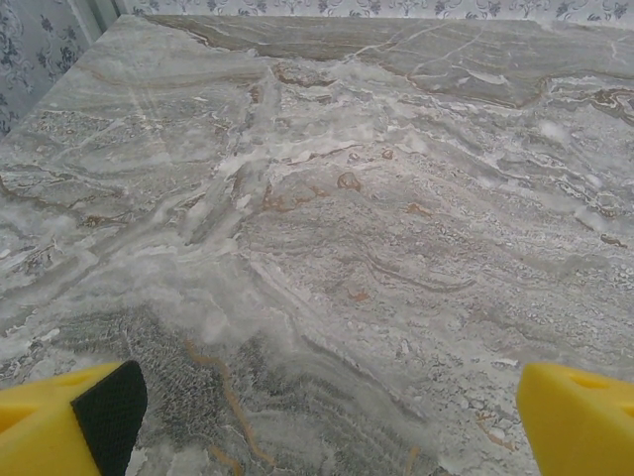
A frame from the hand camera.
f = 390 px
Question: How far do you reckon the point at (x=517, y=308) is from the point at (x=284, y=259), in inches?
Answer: 4.3 in

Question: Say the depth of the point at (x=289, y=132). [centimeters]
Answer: 25.6 cm

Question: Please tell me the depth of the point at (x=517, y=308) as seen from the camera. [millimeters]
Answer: 173 mm

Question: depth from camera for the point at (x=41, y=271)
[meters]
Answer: 0.193 m

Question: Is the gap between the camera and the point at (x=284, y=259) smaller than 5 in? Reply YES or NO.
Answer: NO

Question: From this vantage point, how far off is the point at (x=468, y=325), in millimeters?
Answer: 169 mm

